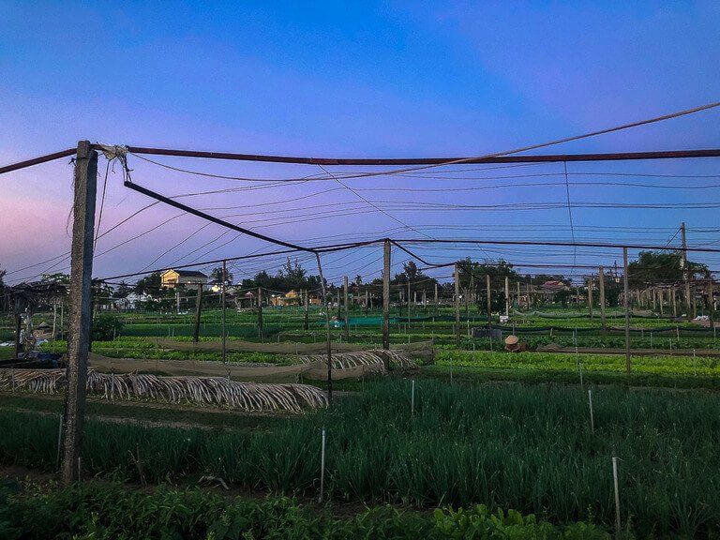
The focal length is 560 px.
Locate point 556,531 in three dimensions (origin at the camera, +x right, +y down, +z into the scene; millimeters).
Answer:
(1185, 1575, 3377)

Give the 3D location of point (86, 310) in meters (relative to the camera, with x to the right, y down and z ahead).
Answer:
(-2.82, 0.42, 5.78)

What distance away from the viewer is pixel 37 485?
236 inches

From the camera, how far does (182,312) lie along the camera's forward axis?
55.9 metres

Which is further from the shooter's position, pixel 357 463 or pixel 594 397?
pixel 594 397

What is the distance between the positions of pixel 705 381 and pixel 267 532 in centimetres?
1183

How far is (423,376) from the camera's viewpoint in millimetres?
13898

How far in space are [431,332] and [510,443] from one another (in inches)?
977

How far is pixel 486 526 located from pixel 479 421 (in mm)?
3521

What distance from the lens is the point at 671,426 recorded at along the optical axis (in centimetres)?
678

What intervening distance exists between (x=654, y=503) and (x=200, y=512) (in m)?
3.35

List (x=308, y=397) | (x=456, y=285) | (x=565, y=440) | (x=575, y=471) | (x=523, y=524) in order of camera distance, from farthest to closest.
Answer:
(x=456, y=285) > (x=308, y=397) > (x=565, y=440) > (x=575, y=471) > (x=523, y=524)

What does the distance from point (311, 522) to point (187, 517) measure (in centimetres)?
98

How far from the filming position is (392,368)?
14383 mm

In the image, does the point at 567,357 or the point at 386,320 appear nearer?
the point at 386,320

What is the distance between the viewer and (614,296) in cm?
6444

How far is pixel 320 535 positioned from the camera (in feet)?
11.6

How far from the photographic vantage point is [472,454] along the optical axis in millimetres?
5016

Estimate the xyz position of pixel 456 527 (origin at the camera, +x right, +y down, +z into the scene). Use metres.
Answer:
(0.59, 1.59, 3.45)

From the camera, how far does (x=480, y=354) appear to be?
732 inches

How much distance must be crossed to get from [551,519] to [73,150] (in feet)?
19.7

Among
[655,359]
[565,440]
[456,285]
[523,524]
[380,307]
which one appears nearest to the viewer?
[523,524]

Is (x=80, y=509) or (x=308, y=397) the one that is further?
(x=308, y=397)
